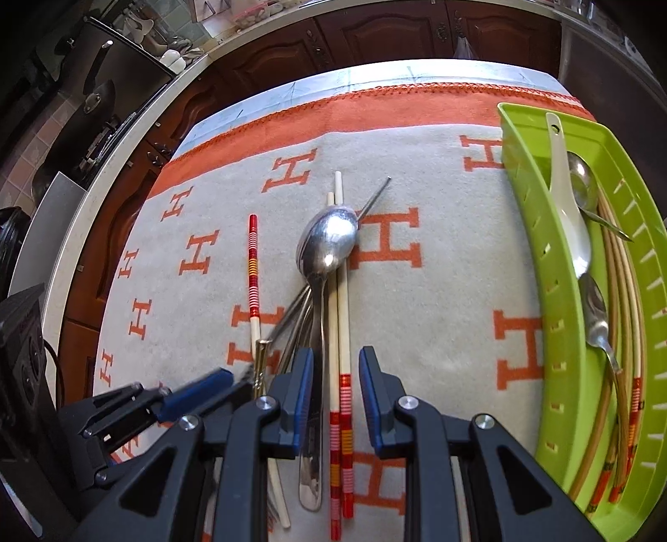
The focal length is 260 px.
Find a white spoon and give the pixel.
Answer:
(564, 199)

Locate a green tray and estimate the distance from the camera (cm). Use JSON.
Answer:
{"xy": [542, 234], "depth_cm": 10.5}

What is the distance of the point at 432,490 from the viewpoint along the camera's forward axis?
0.129 feet

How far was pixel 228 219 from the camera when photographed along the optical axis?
0.223 meters

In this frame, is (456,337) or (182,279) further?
(182,279)

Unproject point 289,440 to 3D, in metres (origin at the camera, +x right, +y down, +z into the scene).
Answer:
(-0.014, 0.051, 0.065)

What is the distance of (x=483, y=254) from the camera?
136 mm

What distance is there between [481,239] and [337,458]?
155mm

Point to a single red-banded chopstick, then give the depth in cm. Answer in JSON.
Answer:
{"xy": [253, 266], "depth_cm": 18.6}

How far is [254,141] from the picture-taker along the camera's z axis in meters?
0.270

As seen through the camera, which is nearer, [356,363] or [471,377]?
[471,377]

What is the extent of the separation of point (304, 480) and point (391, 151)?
24.3 cm

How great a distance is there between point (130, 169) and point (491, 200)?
0.601 meters

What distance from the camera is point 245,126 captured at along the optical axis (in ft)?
0.972

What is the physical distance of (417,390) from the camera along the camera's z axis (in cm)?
12.0

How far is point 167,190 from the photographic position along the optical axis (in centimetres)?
31.1

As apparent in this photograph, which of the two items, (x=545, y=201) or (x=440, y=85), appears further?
(x=440, y=85)

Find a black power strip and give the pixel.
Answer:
[24, 358]

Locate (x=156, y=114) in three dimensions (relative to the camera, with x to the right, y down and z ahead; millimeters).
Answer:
(-405, -370, 402)

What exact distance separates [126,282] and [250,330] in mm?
241

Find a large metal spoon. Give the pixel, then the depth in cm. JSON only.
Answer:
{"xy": [329, 244], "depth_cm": 15.3}

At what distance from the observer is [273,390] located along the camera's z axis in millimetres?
89
